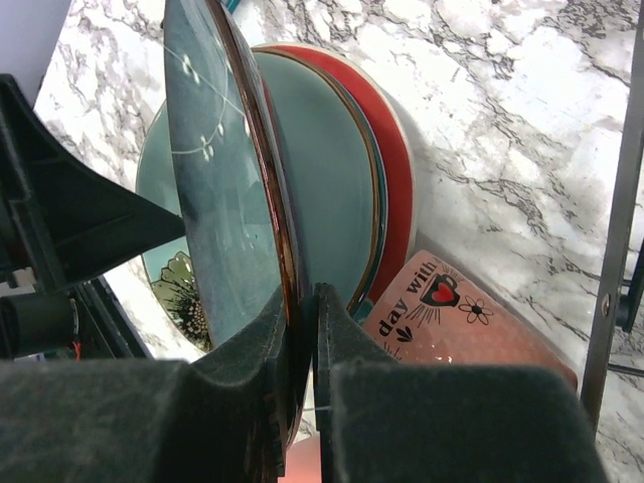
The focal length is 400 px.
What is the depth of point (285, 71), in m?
0.228
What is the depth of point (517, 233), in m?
0.206
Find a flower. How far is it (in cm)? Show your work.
Location: (477, 311)
Edge pixels: (461, 304), (487, 317)
Size in the image = √((487 - 461)² + (317 - 304)²) = 29 px
Actual size ≈ 1.3 cm
Depth = focal length · actual size / size in the image = 400 · 1.3 / 29 = 17.9 cm
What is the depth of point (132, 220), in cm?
22.7
